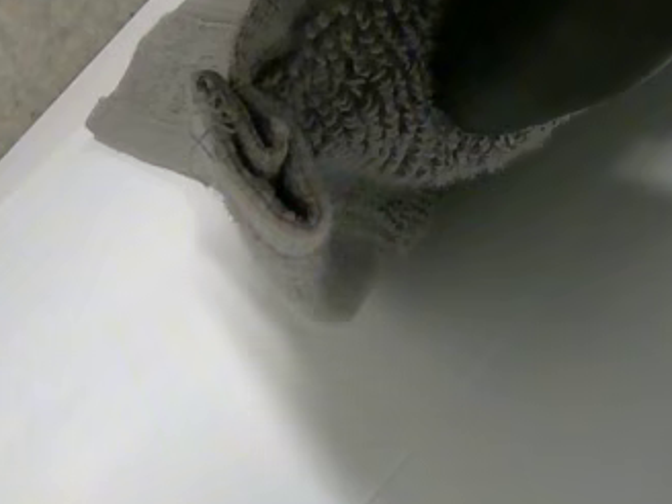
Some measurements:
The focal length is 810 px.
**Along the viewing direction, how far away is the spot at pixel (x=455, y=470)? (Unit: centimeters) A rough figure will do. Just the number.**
14

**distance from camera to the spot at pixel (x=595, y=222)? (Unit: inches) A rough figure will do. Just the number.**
6

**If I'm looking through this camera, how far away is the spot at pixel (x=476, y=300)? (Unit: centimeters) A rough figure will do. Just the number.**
16

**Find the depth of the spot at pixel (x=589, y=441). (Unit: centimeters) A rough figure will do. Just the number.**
13

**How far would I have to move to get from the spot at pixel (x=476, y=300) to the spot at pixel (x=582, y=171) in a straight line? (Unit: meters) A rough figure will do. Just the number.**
0.03

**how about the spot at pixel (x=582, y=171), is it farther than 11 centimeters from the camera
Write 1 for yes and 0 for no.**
1

